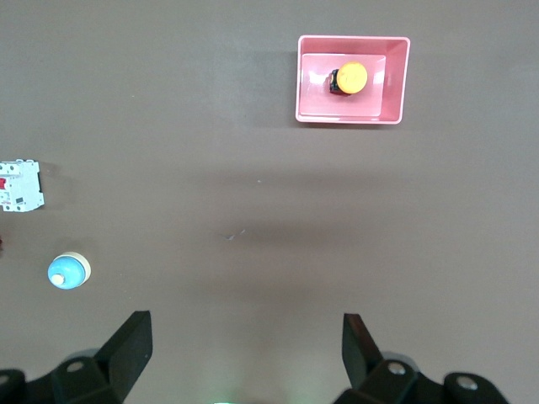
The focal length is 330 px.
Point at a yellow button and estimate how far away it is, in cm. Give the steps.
Location: (352, 73)
Edge pixels: (352, 61), (352, 93)
Size in pixels = 93 - 61 = 32 px
True size ~ 3.9 cm
Distance = focal length * true size / size in pixels = 330 * 3.9 / 32 = 40.2 cm
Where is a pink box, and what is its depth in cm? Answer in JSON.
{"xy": [376, 104], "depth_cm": 50.2}
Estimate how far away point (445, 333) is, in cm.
60.7
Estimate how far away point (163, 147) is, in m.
0.527
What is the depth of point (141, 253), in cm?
57.6
